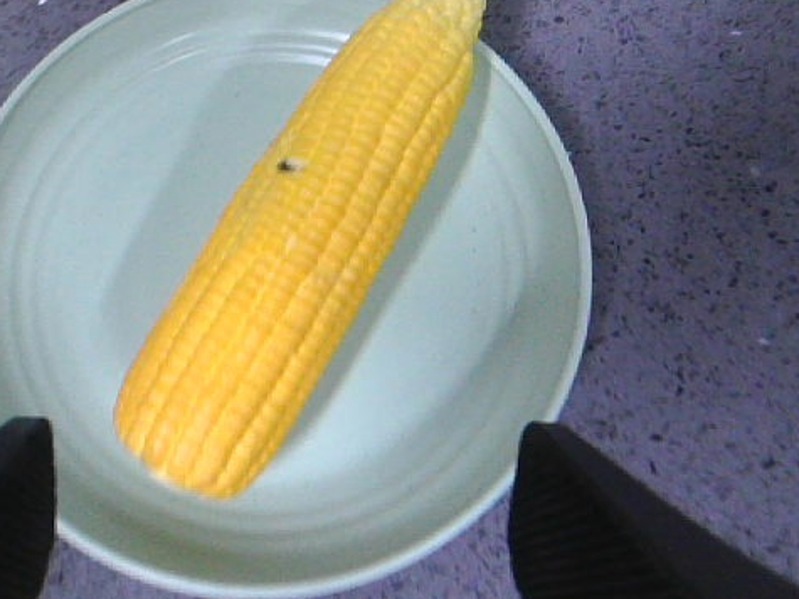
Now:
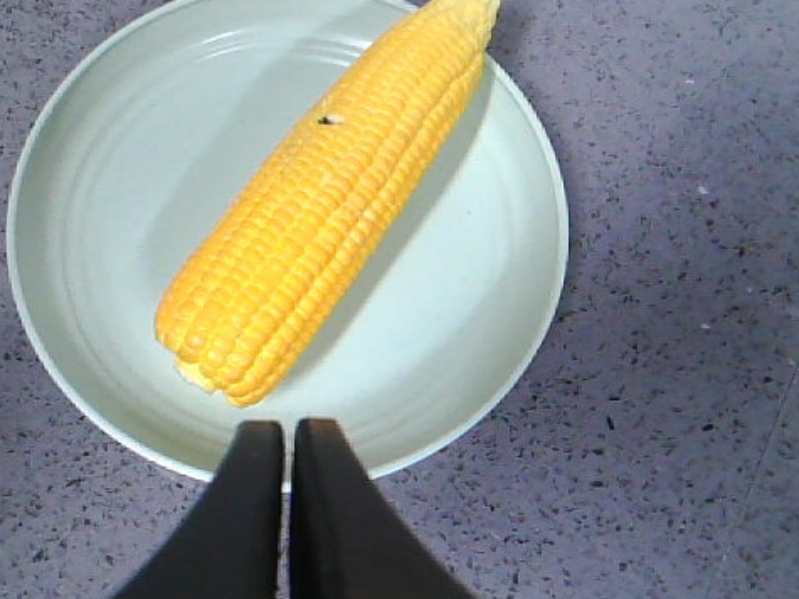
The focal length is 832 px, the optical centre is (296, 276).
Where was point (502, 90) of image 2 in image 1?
[501, 82]
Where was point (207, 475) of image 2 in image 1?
[191, 587]
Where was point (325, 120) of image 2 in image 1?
[285, 165]
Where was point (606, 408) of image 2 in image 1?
[647, 450]
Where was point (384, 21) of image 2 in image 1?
[355, 8]
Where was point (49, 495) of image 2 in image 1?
hidden
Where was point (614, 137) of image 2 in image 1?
[645, 114]
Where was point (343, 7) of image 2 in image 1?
out of view
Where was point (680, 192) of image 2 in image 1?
[728, 178]
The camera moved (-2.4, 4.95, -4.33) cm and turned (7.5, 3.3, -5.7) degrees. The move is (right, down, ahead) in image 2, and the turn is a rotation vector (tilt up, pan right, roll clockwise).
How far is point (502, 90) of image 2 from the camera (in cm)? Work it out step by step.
Match in image 1: (501, 82)
Lens distortion: small
With the camera's turn undone = (501, 82) rotated by (-7.5, -3.3, 5.7) degrees = (460, 214)
Parallax in y = 214 - 90 = 124 px
Pixels from centre = 214 - 276 = -62 px
Depth = (focal length * move down - pixels from centre * move ahead) / parallax = (832 * 4.95 - (-62) * (-4.33)) / 124 = (4118.4 - 268.46) / 124 = 3849.94 / 124 = 31.0 cm
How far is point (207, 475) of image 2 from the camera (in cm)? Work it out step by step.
Match in image 1: (191, 587)
Lens distortion: small
With the camera's turn undone = (191, 587) rotated by (-7.5, -3.3, 5.7) degrees = (96, 707)
Parallax in y = 707 - 475 = 232 px
Pixels from centre = 707 - 276 = 431 px
Depth = (focal length * move down - pixels from centre * move ahead) / parallax = (832 * 4.95 - 431 * (-4.33)) / 232 = (4118.4 - (-1866.23)) / 232 = 5984.63 / 232 = 25.8 cm
